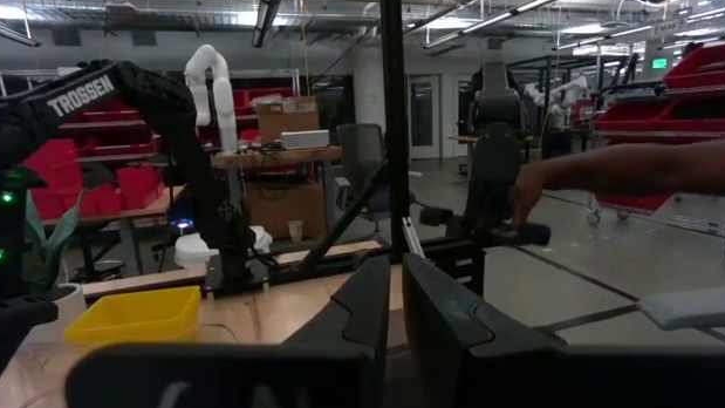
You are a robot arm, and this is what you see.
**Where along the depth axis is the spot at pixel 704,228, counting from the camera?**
284.6 centimetres

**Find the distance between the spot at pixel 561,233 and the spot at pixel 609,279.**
88.8 centimetres

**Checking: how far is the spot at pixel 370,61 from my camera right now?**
513.4 centimetres

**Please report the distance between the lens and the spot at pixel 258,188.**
242.7 centimetres

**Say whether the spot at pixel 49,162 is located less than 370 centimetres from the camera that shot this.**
Yes

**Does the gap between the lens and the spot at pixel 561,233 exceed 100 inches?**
Yes

